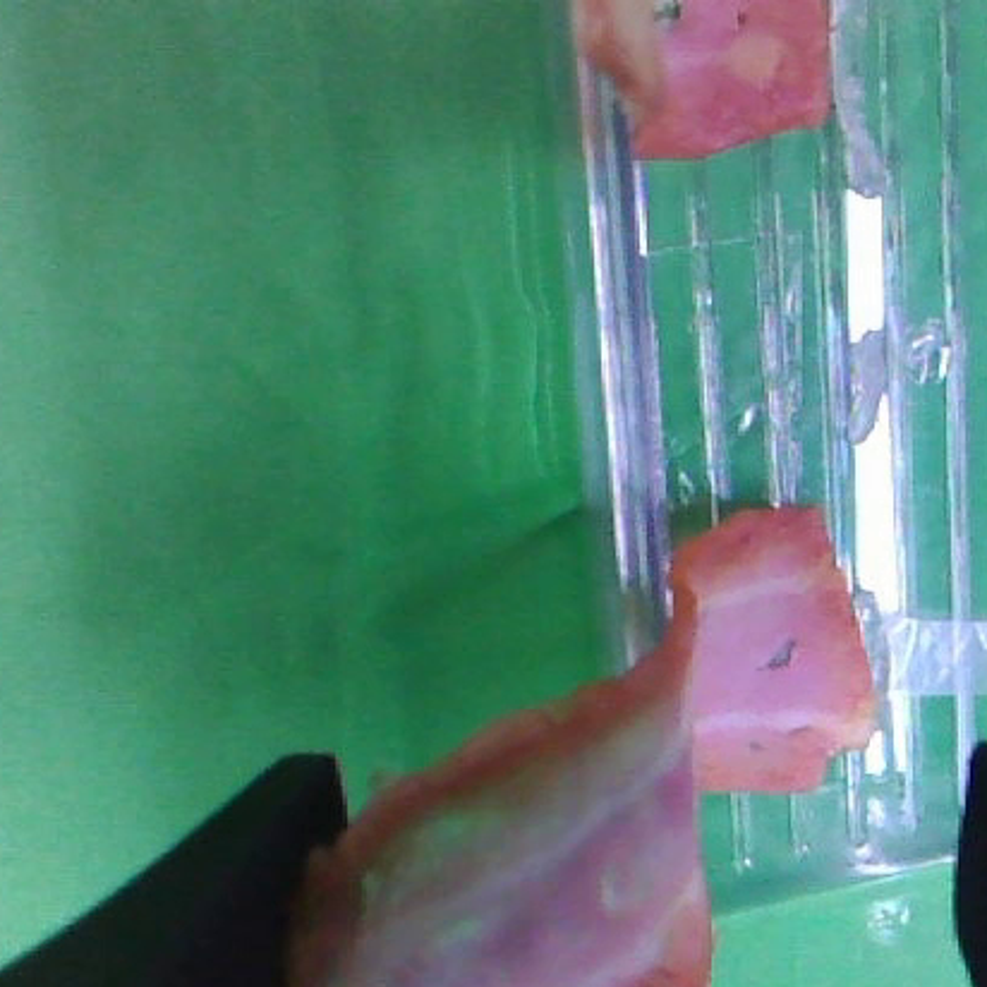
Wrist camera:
Q: How far would my fingertips travel in a straight line to get to the bacon at pixel x=501, y=933 (mm)? No need to be exact.
A: Roughly 20 millimetres.
